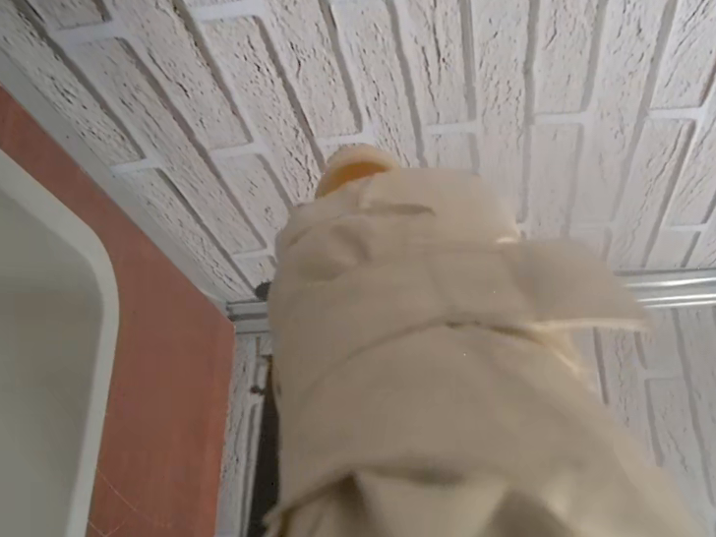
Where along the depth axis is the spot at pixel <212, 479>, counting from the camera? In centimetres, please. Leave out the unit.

70.3

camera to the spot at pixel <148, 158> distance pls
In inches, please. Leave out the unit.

23.7

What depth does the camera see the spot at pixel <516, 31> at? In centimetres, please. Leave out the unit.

45.6

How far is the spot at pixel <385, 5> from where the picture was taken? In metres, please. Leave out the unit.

0.448

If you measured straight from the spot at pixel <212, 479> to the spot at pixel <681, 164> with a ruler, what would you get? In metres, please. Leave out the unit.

0.544

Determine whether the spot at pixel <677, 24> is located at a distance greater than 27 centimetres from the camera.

Yes

